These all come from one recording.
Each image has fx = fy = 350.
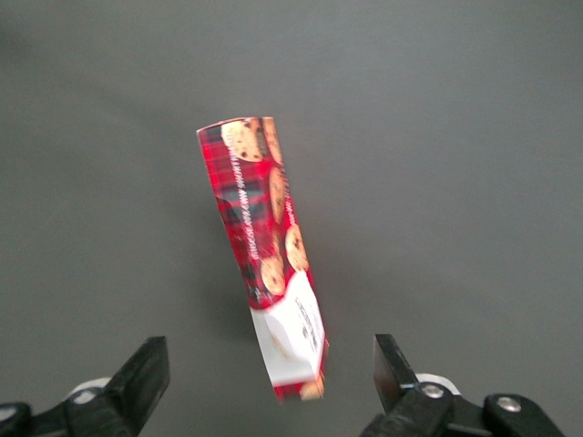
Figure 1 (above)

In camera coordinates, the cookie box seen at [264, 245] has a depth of 0.278 m.
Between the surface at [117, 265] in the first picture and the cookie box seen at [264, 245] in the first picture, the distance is 0.212 m.
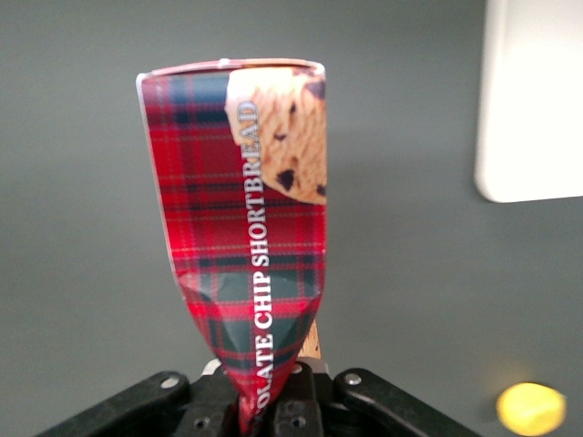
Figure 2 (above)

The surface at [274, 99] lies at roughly 0.077 m from the camera.
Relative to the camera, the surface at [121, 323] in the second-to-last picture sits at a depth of 0.409 m.
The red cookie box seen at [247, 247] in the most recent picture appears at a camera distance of 0.086 m.
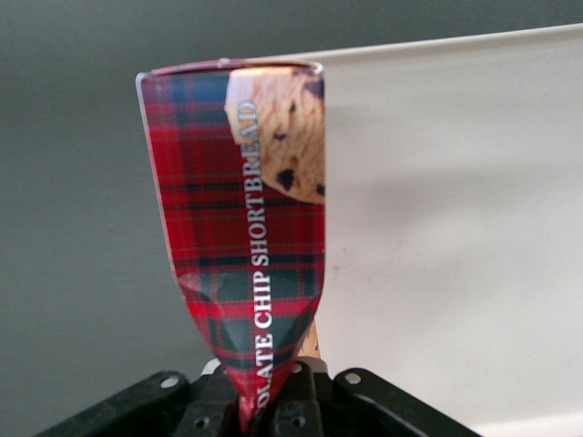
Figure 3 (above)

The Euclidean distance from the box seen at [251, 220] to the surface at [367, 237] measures 0.155 m.
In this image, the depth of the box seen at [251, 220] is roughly 0.093 m.
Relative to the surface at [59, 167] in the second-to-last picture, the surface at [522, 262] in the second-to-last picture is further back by 0.061 m.
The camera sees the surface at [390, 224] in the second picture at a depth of 0.403 m.
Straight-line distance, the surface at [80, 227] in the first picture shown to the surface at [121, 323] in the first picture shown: 0.119 m.
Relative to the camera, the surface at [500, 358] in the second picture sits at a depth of 0.469 m.
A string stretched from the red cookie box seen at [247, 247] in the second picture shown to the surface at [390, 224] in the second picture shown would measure 0.340 m.
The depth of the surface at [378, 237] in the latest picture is 0.236 m.
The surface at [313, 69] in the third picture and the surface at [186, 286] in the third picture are 0.063 m apart.
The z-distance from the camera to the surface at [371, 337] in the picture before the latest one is 0.453 m.
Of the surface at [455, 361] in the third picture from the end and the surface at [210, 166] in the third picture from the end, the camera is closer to the surface at [210, 166] in the third picture from the end.
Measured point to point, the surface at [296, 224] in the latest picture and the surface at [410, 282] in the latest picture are 0.172 m apart.
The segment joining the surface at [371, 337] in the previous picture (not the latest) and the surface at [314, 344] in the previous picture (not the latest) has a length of 0.280 m.
